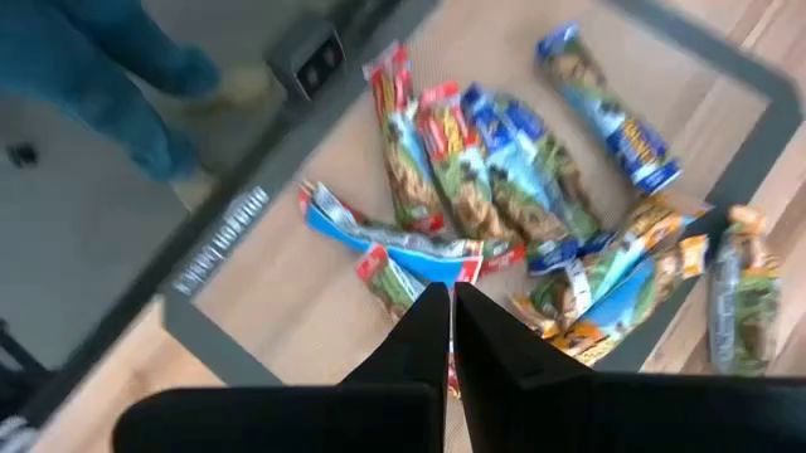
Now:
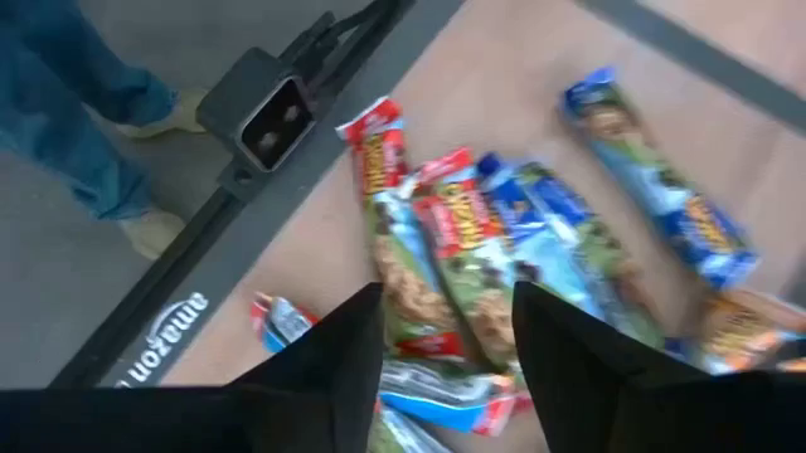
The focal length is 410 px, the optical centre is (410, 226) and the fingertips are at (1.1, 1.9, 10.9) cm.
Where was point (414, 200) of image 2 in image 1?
[417, 120]
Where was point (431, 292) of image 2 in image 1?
[426, 184]
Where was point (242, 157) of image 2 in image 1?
[294, 90]
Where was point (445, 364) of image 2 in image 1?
[434, 234]
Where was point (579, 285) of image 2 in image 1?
[536, 184]
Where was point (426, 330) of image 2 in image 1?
[421, 211]
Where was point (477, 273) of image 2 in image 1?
[460, 172]
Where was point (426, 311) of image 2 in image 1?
[421, 197]
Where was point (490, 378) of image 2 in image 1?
[465, 241]
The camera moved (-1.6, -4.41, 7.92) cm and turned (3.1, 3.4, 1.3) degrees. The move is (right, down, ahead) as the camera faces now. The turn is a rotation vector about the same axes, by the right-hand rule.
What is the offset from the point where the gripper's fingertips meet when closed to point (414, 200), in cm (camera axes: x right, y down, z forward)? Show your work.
Match in image 1: (417, 120)
Lens distortion: small
Corrected for the turn = (417, 120) rotated by (-3.1, -3.4, -1.3) degrees = (391, 143)
Parallax in y = 143 - 200 = -57 px
Pixels from centre = 143 - 226 = -83 px
Depth = (focal length × move down - pixels from centre × move ahead) / parallax = (410 × (-4.41) - (-83) × 7.92) / (-57) = (-1808.1 - (-657.36)) / (-57) = -1150.74 / (-57) = 20.2 cm
Right of the camera = (x - centre x) × depth / focal length = (414 - 410) × 20.2 / 410 = 0.2 cm
Down from the camera = (y - centre y) × depth / focal length = (200 - 226) × 20.2 / 410 = -1.3 cm
From the fingertips = (right, down, depth) - fingertips = (0.2, -1.3, 20.2) - (1.1, 1.9, 10.9) = (-0.9, -3.2, 9.3) cm
Between the fingers? no
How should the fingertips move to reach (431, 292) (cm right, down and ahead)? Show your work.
Match in image 1: (426, 184)
Lens distortion: small
Corrected for the turn = (426, 184) rotated by (-3.1, -3.4, -1.3) degrees = (401, 206)
Parallax in y = 206 - 292 = -86 px
Pixels from centre = 206 - 226 = -20 px
Depth = (focal length × move down - pixels from centre × move ahead) / parallax = (410 × (-4.41) - (-20) × 7.92) / (-86) = (-1808.1 - (-158.4)) / (-86) = -1649.7 / (-86) = 19.2 cm
Right of the camera = (x - centre x) × depth / focal length = (431 - 410) × 19.2 / 410 = 1.0 cm
Down from the camera = (y - centre y) × depth / focal length = (292 - 226) × 19.2 / 410 = 3.1 cm
From the fingertips = (right, down, depth) - fingertips = (1.0, 3.1, 19.2) - (1.1, 1.9, 10.9) = (-0.1, 1.2, 8.3) cm
Between the fingers? no
